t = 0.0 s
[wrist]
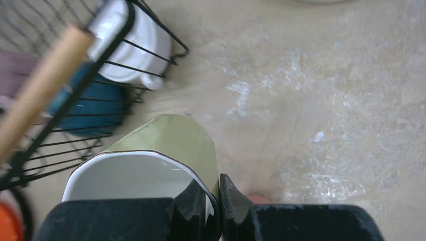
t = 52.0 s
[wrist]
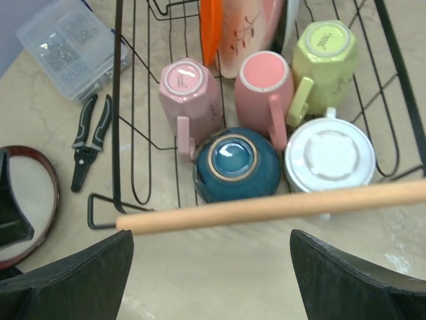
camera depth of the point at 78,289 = 8.6 centimetres.
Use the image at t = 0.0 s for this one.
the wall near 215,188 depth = 11.2 centimetres.
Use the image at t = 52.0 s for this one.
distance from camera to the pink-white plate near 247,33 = 40.8 centimetres.
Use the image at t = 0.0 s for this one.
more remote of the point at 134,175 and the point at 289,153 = The point at 289,153.
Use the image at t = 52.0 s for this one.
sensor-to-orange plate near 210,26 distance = 41.2 centimetres.
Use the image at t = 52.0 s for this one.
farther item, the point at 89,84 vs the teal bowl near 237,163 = The point at 89,84.
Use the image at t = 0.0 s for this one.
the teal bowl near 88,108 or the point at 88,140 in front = The teal bowl near 88,108.
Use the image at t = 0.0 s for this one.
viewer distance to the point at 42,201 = 44.0 centimetres.
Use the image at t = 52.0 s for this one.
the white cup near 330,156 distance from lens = 34.7 centimetres.
